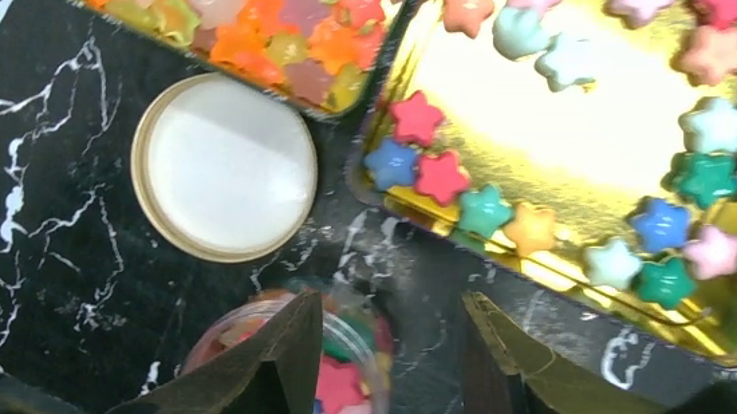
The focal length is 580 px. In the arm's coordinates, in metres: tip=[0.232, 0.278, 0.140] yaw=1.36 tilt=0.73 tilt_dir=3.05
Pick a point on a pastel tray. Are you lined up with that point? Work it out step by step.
Pastel tray: pixel (574, 149)
Where the gripper would land if lowered vertically: (418, 232)
Offset right in the picture ≈ 0.070 m
Offset up in the picture ≈ 0.038 m
Picture right, in the arm's axes = (cos(yaw), sin(yaw)) = (cos(1.36), sin(1.36)) = (0.209, 0.978)
Picture up, in the arm's axes = (-sin(yaw), cos(yaw)) = (-0.978, 0.209)
Move = offset right × picture right + offset up × picture up = 0.070 × (0.209, 0.978) + 0.038 × (-0.978, 0.209) = (-0.023, 0.076) m
Goal = tip + move = (0.232, 0.278) + (-0.023, 0.076) = (0.209, 0.354) m
Distance to move = √((-0.023)² + 0.076²) = 0.079 m
Lined up (within 0.02 m)? 0.079 ≥ 0.02, so no
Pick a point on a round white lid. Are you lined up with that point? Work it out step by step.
Round white lid: pixel (223, 156)
Where the gripper would land if lowered vertically: (418, 232)
Offset right in the picture ≈ -0.090 m
Offset up in the picture ≈ 0.036 m
Picture right, in the arm's axes = (cos(yaw), sin(yaw)) = (cos(1.36), sin(1.36)) = (0.209, 0.978)
Picture up, in the arm's axes = (-sin(yaw), cos(yaw)) = (-0.978, 0.209)
Move = offset right × picture right + offset up × picture up = -0.090 × (0.209, 0.978) + 0.036 × (-0.978, 0.209) = (-0.054, -0.080) m
Goal = tip + move = (0.232, 0.278) + (-0.054, -0.080) = (0.178, 0.198) m
Distance to move = √((-0.054)² + (-0.080)²) = 0.097 m
Lined up (within 0.02 m)? 0.097 ≥ 0.02, so no
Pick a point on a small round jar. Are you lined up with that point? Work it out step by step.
Small round jar: pixel (358, 336)
Where the gripper would land if lowered vertically: (418, 232)
Offset right in the picture ≈ -0.020 m
Offset up in the picture ≈ -0.034 m
Picture right, in the arm's axes = (cos(yaw), sin(yaw)) = (cos(1.36), sin(1.36)) = (0.209, 0.978)
Picture up, in the arm's axes = (-sin(yaw), cos(yaw)) = (-0.978, 0.209)
Move = offset right × picture right + offset up × picture up = -0.020 × (0.209, 0.978) + (-0.034) × (-0.978, 0.209) = (0.029, -0.027) m
Goal = tip + move = (0.232, 0.278) + (0.029, -0.027) = (0.261, 0.251) m
Distance to move = √(0.029² + (-0.027)²) = 0.040 m
Lined up (within 0.02 m)? 0.040 ≥ 0.02, so no
